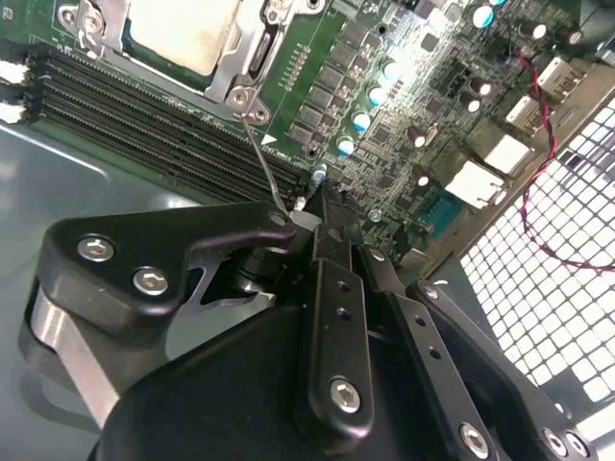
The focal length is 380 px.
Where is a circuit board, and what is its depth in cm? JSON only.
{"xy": [333, 55], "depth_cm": 17.0}
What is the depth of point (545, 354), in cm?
12.7
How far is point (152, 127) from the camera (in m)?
0.194
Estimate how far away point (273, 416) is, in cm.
6.1
